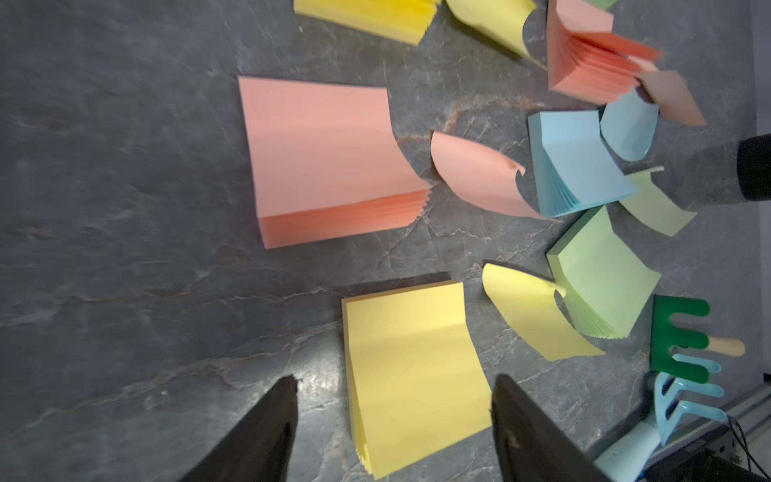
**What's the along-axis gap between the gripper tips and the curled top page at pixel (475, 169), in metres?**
It's 0.125 m.

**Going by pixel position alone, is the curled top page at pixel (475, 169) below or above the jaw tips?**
In the image, the curled top page at pixel (475, 169) is above the jaw tips.

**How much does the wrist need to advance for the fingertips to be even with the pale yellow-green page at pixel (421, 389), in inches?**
Estimated 1.1 in.

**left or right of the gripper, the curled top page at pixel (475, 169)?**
From what I can see, right.

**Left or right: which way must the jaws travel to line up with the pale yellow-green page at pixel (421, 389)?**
Right, I think.

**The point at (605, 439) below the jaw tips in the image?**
Yes.

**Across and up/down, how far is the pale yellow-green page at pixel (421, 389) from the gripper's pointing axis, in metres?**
Move the gripper 0.017 m to the right and 0.039 m down.

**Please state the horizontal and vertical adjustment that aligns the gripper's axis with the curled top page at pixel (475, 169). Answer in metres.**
To line the gripper up with the curled top page at pixel (475, 169) in its own frame, it should move 0.060 m to the right and 0.043 m up.

